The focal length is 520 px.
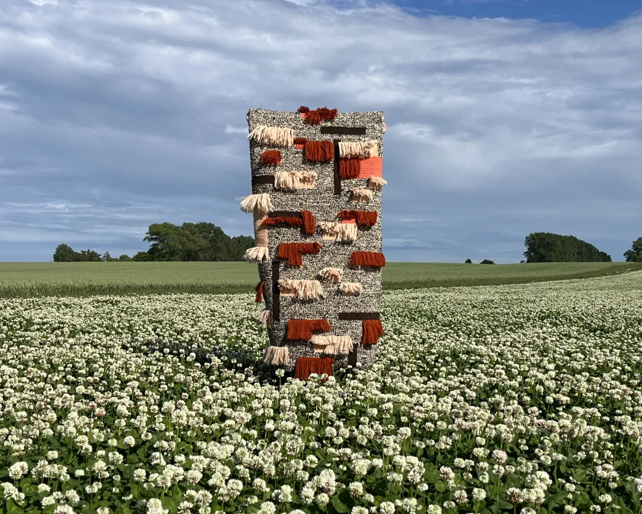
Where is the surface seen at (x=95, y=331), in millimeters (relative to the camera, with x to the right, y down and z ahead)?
(-6156, 2023, 14211)

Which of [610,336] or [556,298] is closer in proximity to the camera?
[610,336]

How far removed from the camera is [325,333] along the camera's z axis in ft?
31.0

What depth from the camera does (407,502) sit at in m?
4.30

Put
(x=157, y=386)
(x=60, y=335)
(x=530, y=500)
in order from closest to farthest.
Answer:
(x=530, y=500) → (x=157, y=386) → (x=60, y=335)

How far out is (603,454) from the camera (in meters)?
5.94

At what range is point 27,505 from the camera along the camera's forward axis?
4656 millimetres

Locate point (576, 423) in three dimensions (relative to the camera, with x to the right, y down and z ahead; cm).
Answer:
(321, 209, 653)

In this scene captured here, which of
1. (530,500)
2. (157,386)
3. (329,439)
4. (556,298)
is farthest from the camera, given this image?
(556,298)

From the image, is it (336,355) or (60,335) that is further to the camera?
(60,335)

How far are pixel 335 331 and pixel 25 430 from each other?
5.06 metres

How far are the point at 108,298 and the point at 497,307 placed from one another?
17.7m

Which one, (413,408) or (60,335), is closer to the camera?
(413,408)

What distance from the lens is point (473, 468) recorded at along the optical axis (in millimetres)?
5508

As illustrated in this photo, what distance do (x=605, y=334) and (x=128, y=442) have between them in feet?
43.3

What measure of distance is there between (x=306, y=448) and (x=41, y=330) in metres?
11.5

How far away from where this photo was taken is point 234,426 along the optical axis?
20.6ft

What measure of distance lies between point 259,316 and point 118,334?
609cm

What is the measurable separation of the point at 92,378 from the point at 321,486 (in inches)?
229

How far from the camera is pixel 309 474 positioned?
5082 millimetres

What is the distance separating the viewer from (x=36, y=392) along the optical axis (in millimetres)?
8438

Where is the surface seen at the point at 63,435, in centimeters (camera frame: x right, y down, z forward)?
(-295, 205, 598)

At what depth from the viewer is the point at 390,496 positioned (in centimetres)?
472
